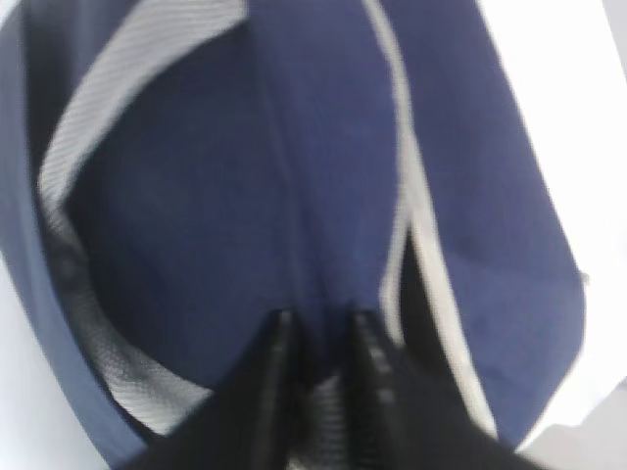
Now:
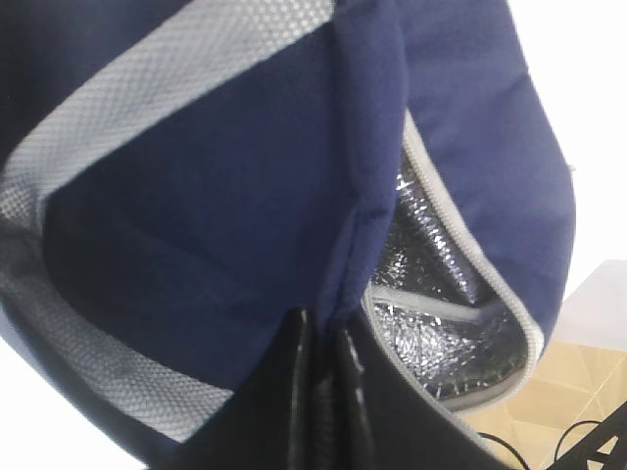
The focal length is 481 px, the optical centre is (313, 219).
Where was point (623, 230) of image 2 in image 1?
[571, 397]
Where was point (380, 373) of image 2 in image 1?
on the gripper
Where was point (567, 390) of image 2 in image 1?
out of view
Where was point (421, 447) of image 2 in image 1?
on the gripper
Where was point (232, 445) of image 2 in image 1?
on the gripper
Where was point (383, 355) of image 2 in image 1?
on the gripper
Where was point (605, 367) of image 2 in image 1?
out of view
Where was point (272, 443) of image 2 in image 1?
on the gripper
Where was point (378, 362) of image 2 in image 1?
on the gripper
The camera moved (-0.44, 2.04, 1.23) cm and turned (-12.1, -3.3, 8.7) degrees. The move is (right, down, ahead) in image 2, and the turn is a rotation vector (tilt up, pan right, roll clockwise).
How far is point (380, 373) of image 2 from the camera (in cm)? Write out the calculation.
In image 1: it moves with the camera, so can't triangulate
Depth by eye ≈ 8.7 cm
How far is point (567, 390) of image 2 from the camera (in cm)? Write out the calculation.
In image 1: out of view, so can't triangulate
Depth by eye ≈ 159.0 cm
